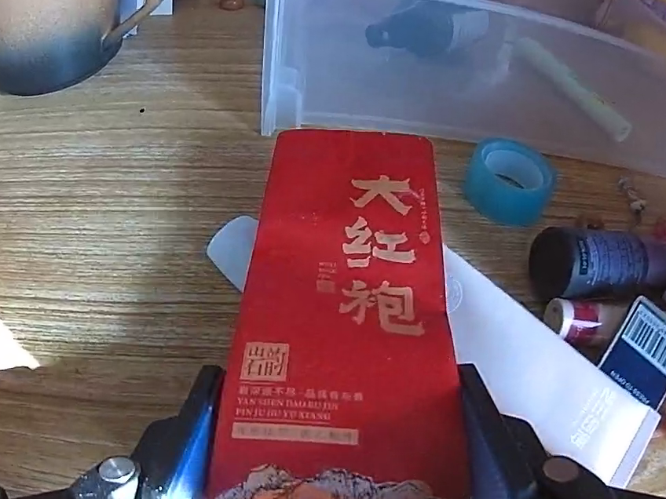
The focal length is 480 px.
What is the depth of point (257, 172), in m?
0.195
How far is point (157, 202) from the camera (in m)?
0.176
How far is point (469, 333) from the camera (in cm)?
13.7
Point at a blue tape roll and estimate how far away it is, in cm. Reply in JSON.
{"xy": [512, 202], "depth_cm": 18.6}
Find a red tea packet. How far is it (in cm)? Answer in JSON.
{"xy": [338, 446], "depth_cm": 9.2}
